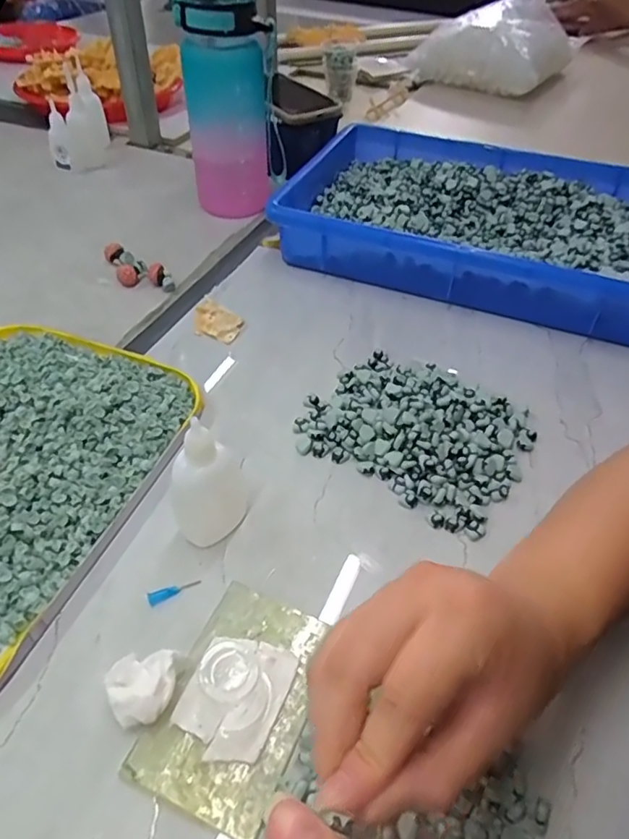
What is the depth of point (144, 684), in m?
0.27
